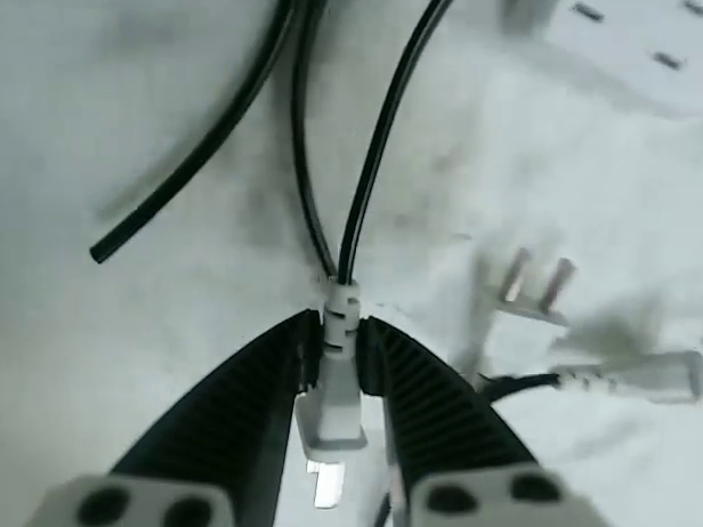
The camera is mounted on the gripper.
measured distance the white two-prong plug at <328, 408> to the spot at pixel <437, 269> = 4.8 cm
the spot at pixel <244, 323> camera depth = 14.1 cm
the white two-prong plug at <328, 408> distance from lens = 12.6 cm
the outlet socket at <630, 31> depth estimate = 11.1 cm
